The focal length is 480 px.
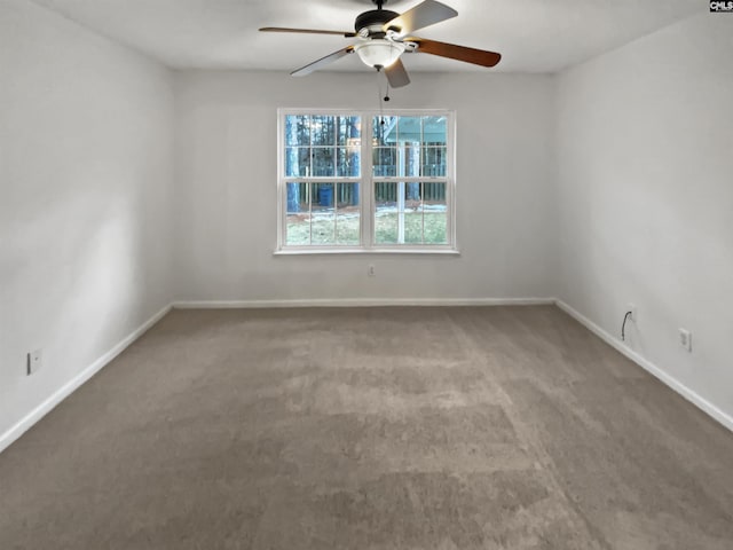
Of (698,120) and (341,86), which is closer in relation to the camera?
(698,120)

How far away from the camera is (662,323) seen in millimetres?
3213

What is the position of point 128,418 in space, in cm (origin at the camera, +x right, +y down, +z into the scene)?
(-132, 80, 267)

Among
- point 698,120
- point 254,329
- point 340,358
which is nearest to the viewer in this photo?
point 698,120

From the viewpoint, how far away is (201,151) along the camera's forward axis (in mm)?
4863

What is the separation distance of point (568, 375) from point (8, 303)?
334 centimetres

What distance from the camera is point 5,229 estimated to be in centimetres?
244

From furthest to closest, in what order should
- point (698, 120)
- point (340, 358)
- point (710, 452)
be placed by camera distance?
point (340, 358) → point (698, 120) → point (710, 452)

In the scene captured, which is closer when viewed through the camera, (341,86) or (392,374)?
(392,374)

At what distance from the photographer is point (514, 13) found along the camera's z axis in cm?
305

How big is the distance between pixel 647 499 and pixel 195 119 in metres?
4.75

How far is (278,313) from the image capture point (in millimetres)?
4836

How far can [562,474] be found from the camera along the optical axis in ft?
6.91

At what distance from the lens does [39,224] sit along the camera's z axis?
272 cm

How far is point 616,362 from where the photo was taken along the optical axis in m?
3.48

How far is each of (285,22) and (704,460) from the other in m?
3.48

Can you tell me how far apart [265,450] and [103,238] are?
7.02 feet

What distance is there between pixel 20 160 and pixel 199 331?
6.76 ft

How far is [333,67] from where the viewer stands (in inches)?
181

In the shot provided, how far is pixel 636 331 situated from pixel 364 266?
8.54 ft

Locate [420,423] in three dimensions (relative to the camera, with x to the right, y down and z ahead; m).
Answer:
(0.29, 0.80, 2.59)

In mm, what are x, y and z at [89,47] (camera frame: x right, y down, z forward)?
(-1873, -1540, 3252)

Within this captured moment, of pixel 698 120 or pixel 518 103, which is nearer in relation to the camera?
pixel 698 120
